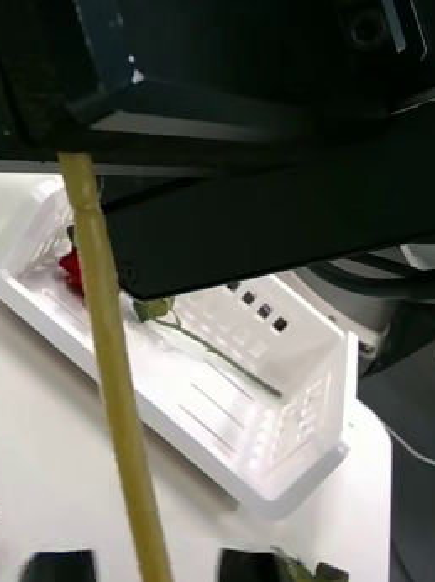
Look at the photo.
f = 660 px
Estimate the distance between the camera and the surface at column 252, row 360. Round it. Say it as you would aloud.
Thirty-three inches.
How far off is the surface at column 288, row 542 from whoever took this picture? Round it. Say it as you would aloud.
Twenty-five inches.
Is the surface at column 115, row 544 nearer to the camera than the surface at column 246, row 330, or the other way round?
The surface at column 115, row 544.
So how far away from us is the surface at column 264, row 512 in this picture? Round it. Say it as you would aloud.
Twenty-four inches.
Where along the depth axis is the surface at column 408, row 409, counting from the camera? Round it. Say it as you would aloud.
One hundred twenty-one inches.
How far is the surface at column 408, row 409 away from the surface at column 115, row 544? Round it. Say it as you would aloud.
One hundred eight inches.
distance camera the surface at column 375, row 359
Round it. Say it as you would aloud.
Eighty-seven inches.
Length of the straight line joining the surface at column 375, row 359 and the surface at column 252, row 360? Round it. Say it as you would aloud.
Fifty-seven inches.
